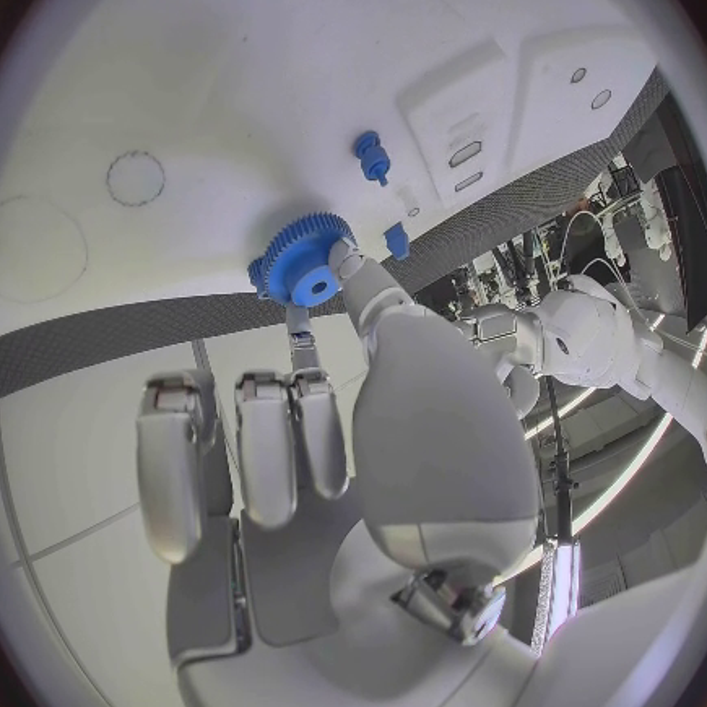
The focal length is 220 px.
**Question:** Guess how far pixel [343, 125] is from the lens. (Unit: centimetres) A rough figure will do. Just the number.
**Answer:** 8

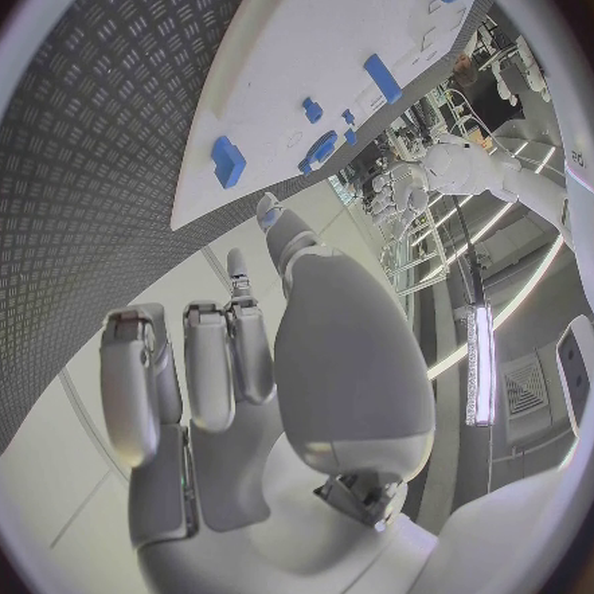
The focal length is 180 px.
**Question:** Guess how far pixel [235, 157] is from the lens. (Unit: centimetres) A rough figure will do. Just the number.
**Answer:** 11

